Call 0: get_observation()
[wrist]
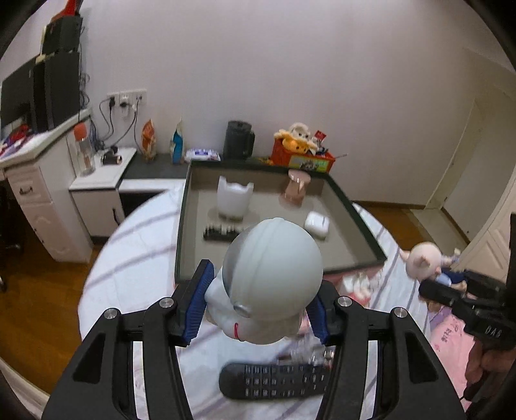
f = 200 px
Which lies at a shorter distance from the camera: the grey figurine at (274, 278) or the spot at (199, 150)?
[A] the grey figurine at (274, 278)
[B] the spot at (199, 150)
A
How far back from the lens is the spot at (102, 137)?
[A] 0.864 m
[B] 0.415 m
A
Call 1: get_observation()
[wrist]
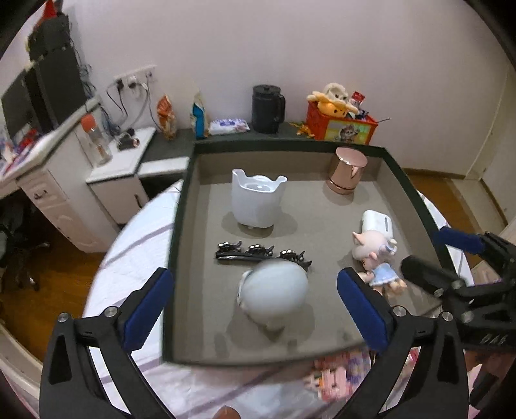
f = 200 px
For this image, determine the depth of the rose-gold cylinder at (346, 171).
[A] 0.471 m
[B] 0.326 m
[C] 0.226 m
C
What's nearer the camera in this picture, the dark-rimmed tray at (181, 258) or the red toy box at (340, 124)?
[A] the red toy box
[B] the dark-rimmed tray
B
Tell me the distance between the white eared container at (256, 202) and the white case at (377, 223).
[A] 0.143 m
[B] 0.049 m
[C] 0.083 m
A
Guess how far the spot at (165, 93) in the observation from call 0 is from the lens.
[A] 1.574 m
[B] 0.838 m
B
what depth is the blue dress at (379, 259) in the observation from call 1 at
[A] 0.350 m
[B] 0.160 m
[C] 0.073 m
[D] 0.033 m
B
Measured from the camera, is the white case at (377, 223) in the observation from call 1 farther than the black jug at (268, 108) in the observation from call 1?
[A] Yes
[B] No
B
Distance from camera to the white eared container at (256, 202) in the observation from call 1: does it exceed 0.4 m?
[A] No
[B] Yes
A
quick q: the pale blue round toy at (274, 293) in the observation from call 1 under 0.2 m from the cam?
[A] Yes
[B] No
A
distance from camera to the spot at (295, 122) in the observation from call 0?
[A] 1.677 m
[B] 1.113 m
B
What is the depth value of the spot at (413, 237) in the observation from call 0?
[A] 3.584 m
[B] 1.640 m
B
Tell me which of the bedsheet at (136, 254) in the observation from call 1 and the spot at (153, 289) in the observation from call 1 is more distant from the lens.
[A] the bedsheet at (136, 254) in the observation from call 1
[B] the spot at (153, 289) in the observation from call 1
A
